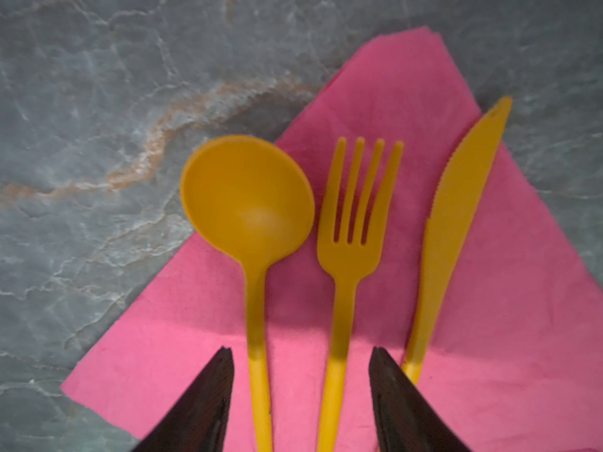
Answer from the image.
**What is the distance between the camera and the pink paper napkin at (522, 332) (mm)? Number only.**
98

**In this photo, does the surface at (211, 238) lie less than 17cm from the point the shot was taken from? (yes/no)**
Yes

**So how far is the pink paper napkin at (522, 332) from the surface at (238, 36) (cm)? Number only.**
14.0

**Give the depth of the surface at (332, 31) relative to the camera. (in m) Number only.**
0.072

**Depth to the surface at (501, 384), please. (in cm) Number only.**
10.7

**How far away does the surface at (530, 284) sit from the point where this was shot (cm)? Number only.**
9.1

